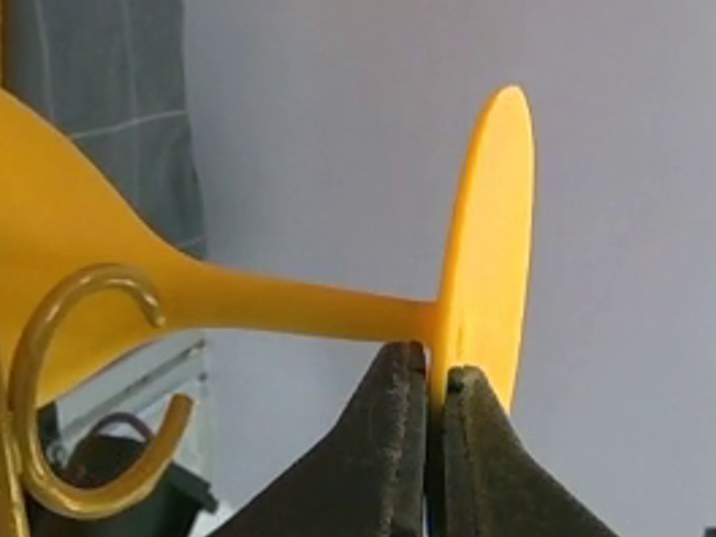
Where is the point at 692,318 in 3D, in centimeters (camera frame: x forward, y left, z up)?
(75.0, -24.2, -3.6)

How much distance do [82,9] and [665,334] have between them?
0.46m

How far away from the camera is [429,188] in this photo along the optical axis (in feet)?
2.59

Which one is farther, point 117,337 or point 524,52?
point 524,52

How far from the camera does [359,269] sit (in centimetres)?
82.6

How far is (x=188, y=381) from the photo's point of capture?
879mm

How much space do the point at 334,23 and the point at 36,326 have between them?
0.67 metres

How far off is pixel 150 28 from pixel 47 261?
610 mm

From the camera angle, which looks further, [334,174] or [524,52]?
[334,174]

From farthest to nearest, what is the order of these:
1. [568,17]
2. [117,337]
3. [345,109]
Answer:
[345,109] > [568,17] > [117,337]

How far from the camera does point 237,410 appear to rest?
2.970 feet

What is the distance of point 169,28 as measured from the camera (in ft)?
2.49

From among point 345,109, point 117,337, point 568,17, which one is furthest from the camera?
point 345,109

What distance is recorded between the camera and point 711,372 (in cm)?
75.6

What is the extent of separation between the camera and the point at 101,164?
0.70 m

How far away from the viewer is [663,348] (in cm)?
76.4

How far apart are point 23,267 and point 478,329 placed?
0.217 feet

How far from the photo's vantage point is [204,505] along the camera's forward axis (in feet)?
1.84

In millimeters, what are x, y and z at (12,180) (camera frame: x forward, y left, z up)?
(162, 51, 13)

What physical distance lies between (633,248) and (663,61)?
0.441 feet

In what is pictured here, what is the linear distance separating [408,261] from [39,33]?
31.4 centimetres

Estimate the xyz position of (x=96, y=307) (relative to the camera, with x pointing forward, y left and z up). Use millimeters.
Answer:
(158, 38, -6)
